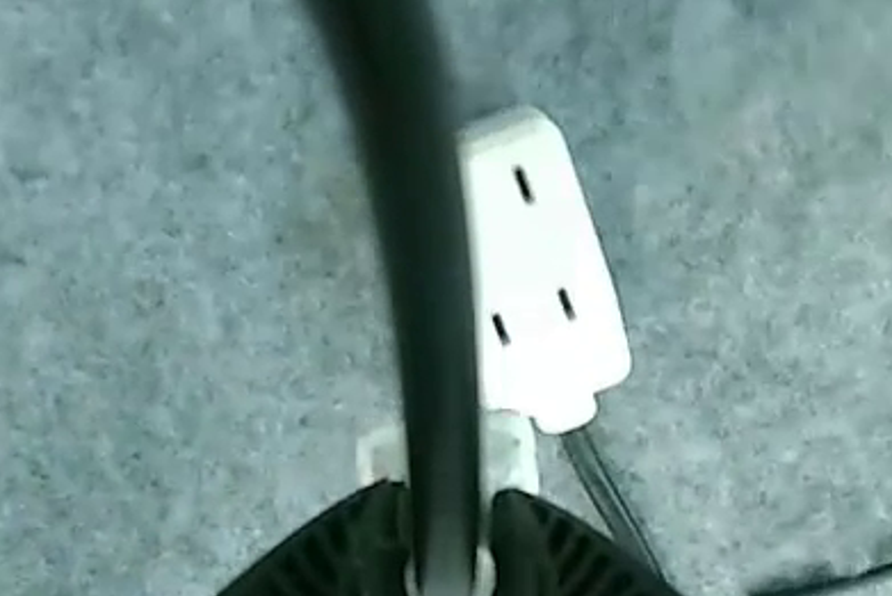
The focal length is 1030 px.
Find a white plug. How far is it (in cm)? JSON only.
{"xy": [550, 320], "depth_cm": 17.3}
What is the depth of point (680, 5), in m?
0.181
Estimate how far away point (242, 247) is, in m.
0.179
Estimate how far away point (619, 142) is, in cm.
18.6
